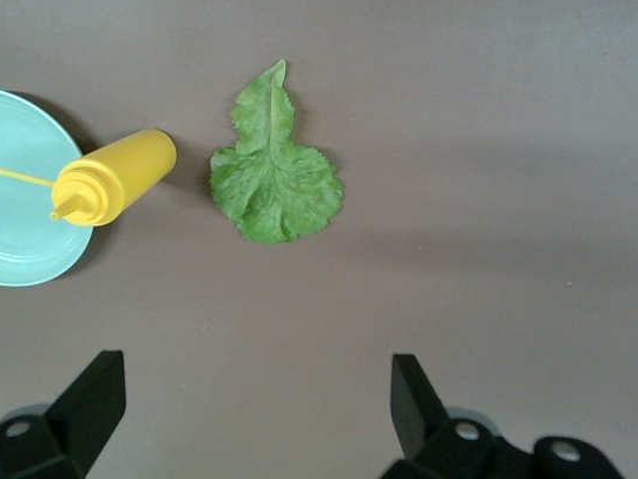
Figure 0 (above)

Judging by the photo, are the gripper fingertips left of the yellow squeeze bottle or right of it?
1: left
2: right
2
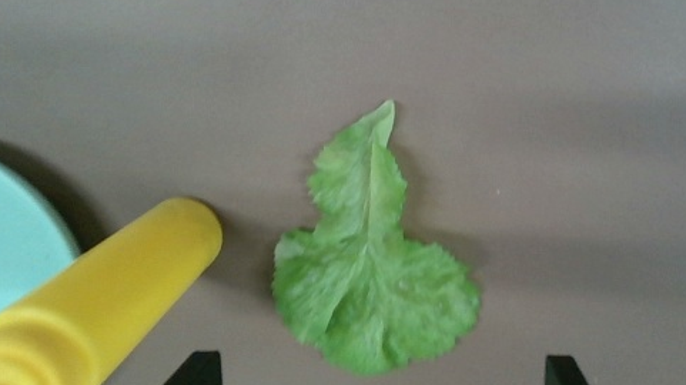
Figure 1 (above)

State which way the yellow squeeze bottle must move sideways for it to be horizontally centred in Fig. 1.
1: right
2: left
1
